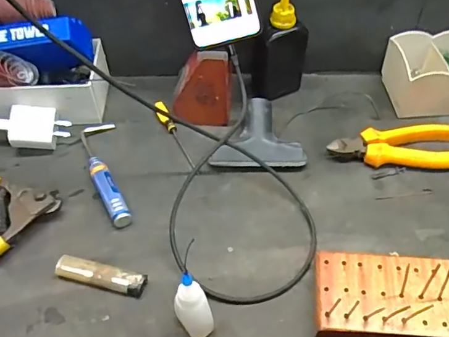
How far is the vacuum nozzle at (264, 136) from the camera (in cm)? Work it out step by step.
Edges: (208, 160), (307, 160)
Actual size across the line of sight ~ 10.8 cm
Apparent size = 307 - 208 = 99 px
Focal length ~ 450 px
Depth = focal length * actual size / apparent size = 450 * 10.8 / 99 = 49.1 cm
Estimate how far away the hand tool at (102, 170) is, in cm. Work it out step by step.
Edges: (98, 125), (117, 228)
Actual size across the line of sight ~ 10.8 cm
Apparent size = sqrt((117 - 98)**2 + (228 - 125)**2) = 105 px
Depth = focal length * actual size / apparent size = 450 * 10.8 / 105 = 46.3 cm
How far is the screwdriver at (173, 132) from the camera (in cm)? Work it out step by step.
Edges: (159, 100), (190, 168)
Actual size across the line of sight ~ 8.5 cm
Apparent size = sqrt((190 - 159)**2 + (168 - 100)**2) = 75 px
Depth = focal length * actual size / apparent size = 450 * 8.5 / 75 = 51.0 cm
